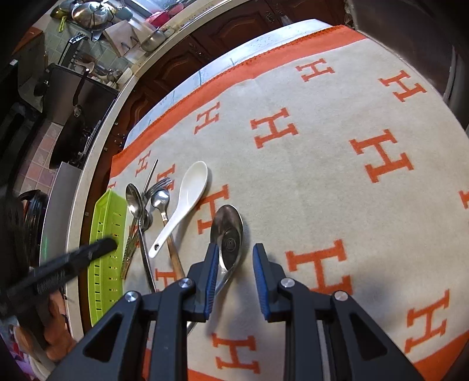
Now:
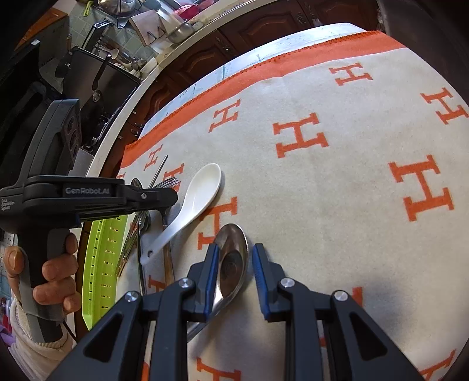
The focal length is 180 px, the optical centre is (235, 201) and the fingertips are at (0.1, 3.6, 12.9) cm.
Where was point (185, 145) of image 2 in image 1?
[174, 148]
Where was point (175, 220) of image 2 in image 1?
[174, 214]
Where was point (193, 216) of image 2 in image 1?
[188, 209]
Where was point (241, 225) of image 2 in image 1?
[234, 205]
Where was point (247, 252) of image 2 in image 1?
[242, 225]
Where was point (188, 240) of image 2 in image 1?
[188, 228]
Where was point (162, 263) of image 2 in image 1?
[168, 254]
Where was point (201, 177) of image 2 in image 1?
[191, 174]
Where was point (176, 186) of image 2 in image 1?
[170, 185]
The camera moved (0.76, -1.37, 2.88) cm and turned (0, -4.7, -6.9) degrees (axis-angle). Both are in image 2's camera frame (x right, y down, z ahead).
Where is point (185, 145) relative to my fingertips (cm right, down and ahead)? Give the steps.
In image 1: (174, 148)
Lens distortion: too large to triangulate
Depth by eye ≈ 24.8 cm
Right of the camera ≈ -7.3 cm
Down from the camera ≈ -8.2 cm
Offset = (right, down, depth) − fingertips = (-7.3, -8.2, 24.8) − (0.1, 3.6, 12.9) = (-7.4, -11.8, 11.9) cm
Between the fingers? no
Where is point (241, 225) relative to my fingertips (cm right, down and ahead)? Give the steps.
In image 1: (234, 205)
Lens distortion: small
Without the rotation = (234, 205) rotated by (0, 4.7, 6.9) degrees = (248, 206)
Shift in y = 206 − 225 = -19 px
Pixels from centre = 206 − 201 = 5 px
Depth = (focal length × move down − pixels from centre × move ahead) ÷ shift = (180 × (-1.37) − 5 × 2.88) ÷ (-19) = (-246.6 − 14.4) ÷ (-19) = -261 ÷ (-19) = 13.7 cm
Right of the camera = (x − centre x) × depth ÷ focal length = (241 − 235) × 13.7 ÷ 180 = 0.5 cm
Down from the camera = (y − centre y) × depth ÷ focal length = (225 − 201) × 13.7 ÷ 180 = 1.8 cm
Offset = (right, down, depth) − fingertips = (0.5, 1.8, 13.7) − (0.1, 3.6, 12.9) = (0.4, -1.8, 0.8) cm
Between the fingers? maybe
